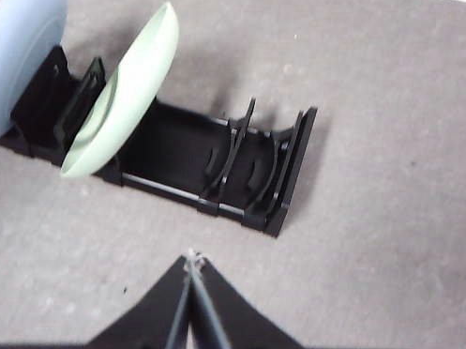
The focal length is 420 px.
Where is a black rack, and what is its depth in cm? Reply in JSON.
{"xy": [210, 165], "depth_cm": 47.5}
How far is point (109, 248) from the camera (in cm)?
44.9
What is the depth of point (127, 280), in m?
0.43
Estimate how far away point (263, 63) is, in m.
0.56
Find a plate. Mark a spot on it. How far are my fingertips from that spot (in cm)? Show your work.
Where the fingertips would meet: at (195, 265), depth ≈ 13.4 cm
Plate: at (127, 96), depth ≈ 34.1 cm
Ahead = object depth − fingertip depth = 34.1 − 13.4 = 20.7 cm
Right of the fingertips ≈ -5.5 cm
Down from the fingertips ≈ -9.6 cm
Total distance = √(ahead² + right² + down²) = √(20.7² + (-5.5)² + (-9.6)²) = 23.5 cm
